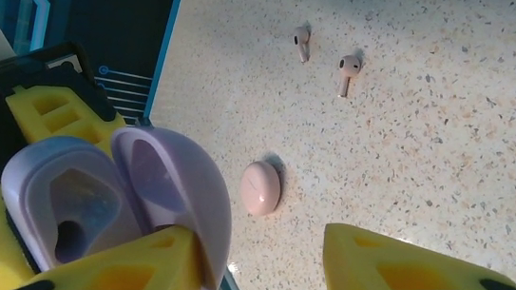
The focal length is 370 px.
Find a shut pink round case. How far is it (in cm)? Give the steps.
Position in the image: (261, 187)
Edges: (261, 161), (261, 216)
Apparent size = 216 - 161 = 55 px
Actual size ≈ 4.9 cm
Depth = focal length × actual size / apparent size = 370 × 4.9 / 55 = 33.0 cm
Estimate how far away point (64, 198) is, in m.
0.079
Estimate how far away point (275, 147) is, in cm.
35.1
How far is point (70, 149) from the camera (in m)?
0.075
